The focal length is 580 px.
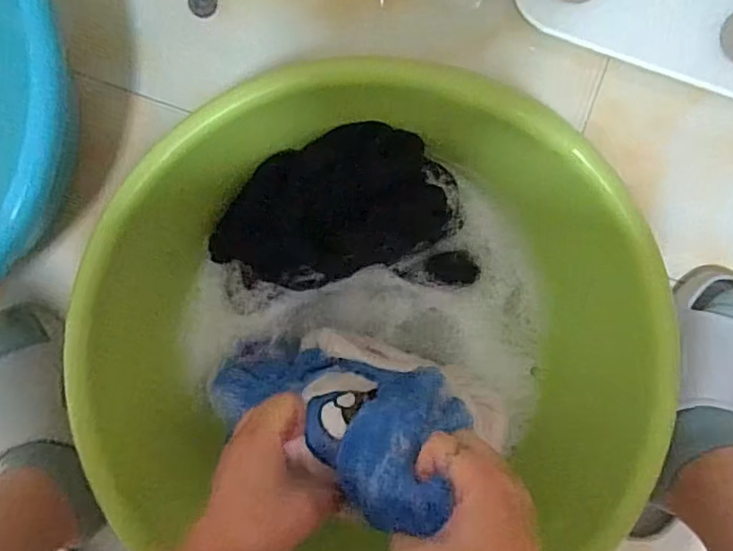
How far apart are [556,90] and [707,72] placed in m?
0.140

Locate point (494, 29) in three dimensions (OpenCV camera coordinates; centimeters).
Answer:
(12.8, -24.4, 57.4)

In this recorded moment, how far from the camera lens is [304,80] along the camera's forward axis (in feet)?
1.505

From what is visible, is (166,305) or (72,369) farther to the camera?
(166,305)

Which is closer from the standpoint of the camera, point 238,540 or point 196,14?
point 238,540

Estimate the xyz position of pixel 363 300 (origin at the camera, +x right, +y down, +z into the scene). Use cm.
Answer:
(-0.3, 2.5, 57.7)

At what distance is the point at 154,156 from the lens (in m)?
0.427

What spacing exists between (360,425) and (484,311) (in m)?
0.252

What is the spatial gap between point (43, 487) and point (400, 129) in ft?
1.488

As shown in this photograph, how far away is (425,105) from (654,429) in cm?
31.2

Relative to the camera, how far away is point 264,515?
35.0cm

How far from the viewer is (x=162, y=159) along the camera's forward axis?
431 millimetres

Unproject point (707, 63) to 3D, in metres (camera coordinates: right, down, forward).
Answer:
(0.331, -0.205, 0.561)

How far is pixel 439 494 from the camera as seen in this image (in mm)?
329

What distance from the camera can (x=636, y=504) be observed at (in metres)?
0.439

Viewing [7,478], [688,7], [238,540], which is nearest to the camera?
[238,540]

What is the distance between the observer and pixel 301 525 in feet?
1.193

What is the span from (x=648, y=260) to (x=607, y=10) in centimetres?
28.3

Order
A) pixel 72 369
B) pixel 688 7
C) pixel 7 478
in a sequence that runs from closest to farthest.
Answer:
pixel 72 369, pixel 7 478, pixel 688 7

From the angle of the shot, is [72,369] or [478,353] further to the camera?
[478,353]

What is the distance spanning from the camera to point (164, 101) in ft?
1.936

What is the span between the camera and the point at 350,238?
1.756 ft

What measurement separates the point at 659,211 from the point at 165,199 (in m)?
0.496
